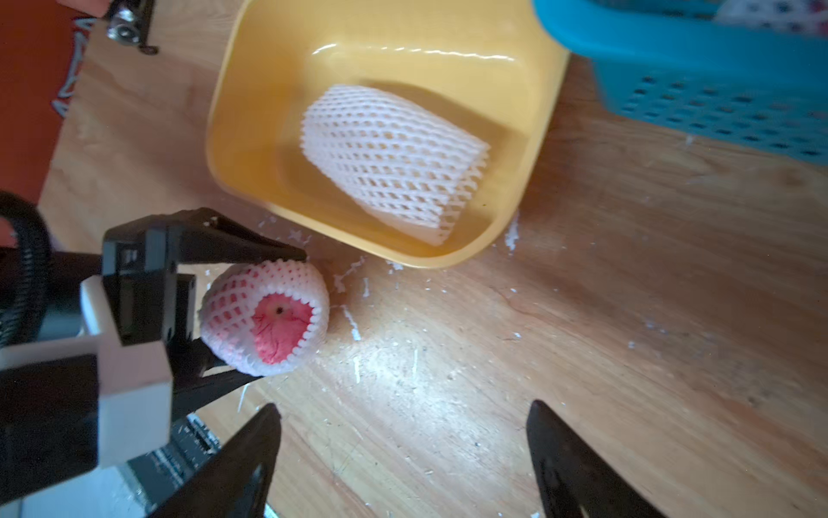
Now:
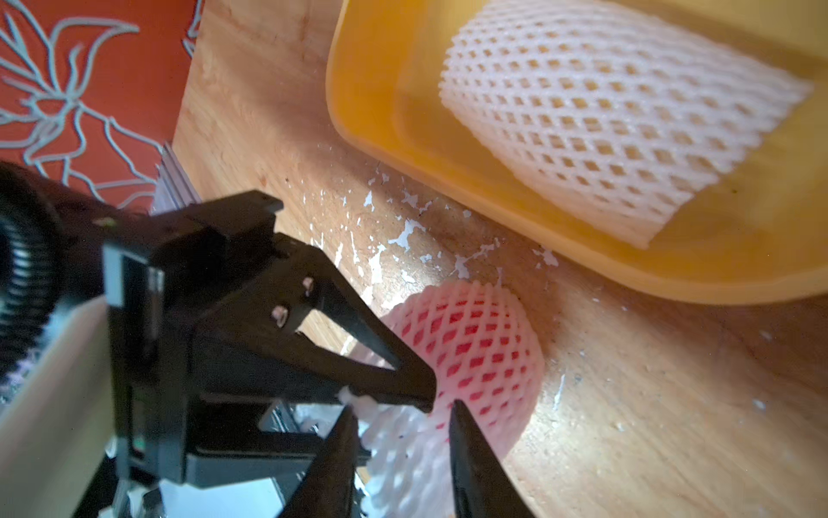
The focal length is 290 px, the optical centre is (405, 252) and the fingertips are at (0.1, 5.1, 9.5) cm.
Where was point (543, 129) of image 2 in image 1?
[363, 174]
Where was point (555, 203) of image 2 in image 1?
[388, 224]
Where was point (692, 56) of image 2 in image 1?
[431, 129]
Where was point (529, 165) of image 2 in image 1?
[363, 199]
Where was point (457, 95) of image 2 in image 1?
[314, 153]
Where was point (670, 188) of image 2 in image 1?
[433, 205]
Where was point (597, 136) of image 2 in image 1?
[391, 177]
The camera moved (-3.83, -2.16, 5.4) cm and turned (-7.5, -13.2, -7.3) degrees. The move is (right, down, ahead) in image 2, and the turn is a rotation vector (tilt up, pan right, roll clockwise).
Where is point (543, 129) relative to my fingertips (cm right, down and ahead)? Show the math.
Match in image 1: (363, 174)
Lens distortion: small
With the camera's turn undone = (363, 174) rotated by (7.5, 13.2, 7.3) degrees = (443, 131)
Shift in x = 443 - 543 = -100 px
Pixels from centre = 443 - 405 = 38 px
Depth = (focal length * move right - pixels from centre * move ahead) / shift = (290 * (-3.83) - 38 * 5.4) / (-100) = (-1110.7 - 205.2) / (-100) = -1315.9 / (-100) = 13.2 cm
Right of the camera: about 6.3 cm
Down from the camera: about -5.2 cm
Offset = (right, down, depth) - fingertips = (6.3, -5.2, 13.2) - (0.1, 5.1, 9.5) = (6.2, -10.3, 3.7) cm
Would closing now pinch that exact spot? no
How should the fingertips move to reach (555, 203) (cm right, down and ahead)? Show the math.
Match in image 1: (388, 224)
Lens distortion: small
With the camera's turn undone = (388, 224) rotated by (7.5, 13.2, 7.3) degrees = (462, 187)
Shift in x = 462 - 555 = -93 px
Pixels from centre = 462 - 405 = 57 px
Depth = (focal length * move right - pixels from centre * move ahead) / shift = (290 * (-3.83) - 57 * 5.4) / (-93) = (-1110.7 - 307.8) / (-93) = -1418.5 / (-93) = 15.3 cm
Right of the camera: about 7.9 cm
Down from the camera: about -2.4 cm
Offset = (right, down, depth) - fingertips = (7.9, -2.4, 15.3) - (0.1, 5.1, 9.5) = (7.8, -7.5, 5.8) cm
Would closing now pinch that exact spot? no
